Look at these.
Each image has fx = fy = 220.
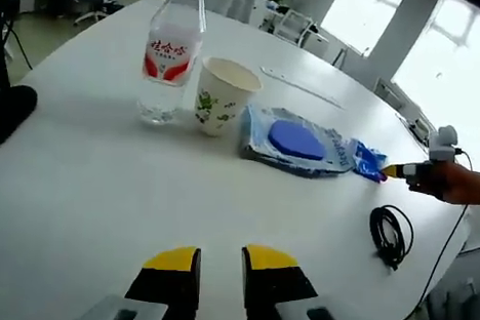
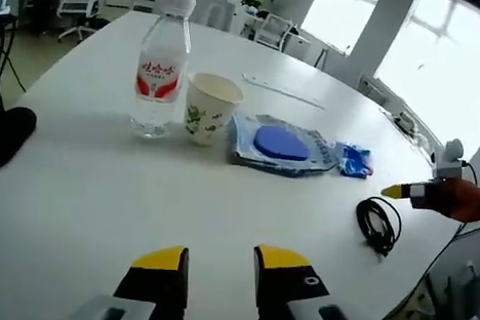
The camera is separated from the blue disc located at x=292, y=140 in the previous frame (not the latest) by 31.0 cm.
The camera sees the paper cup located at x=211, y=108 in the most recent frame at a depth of 24.7 cm.
